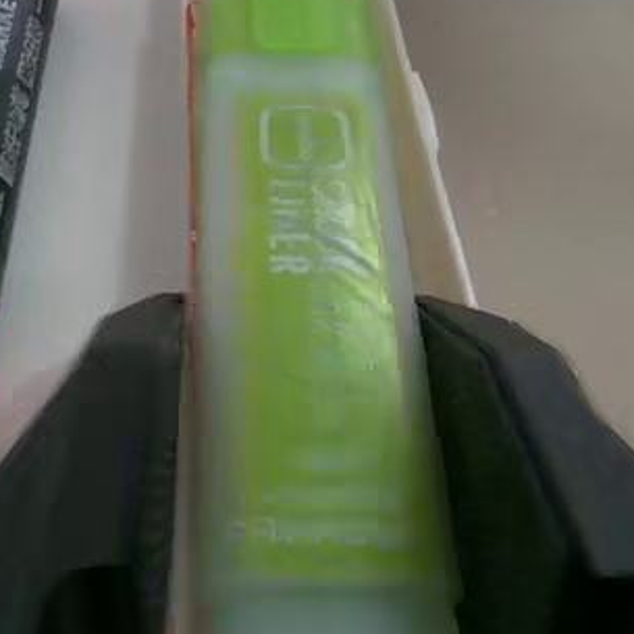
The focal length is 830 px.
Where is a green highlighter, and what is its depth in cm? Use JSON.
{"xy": [331, 572], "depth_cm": 7.9}
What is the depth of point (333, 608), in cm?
7.8
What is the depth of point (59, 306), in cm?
12.6
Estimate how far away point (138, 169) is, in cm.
14.3
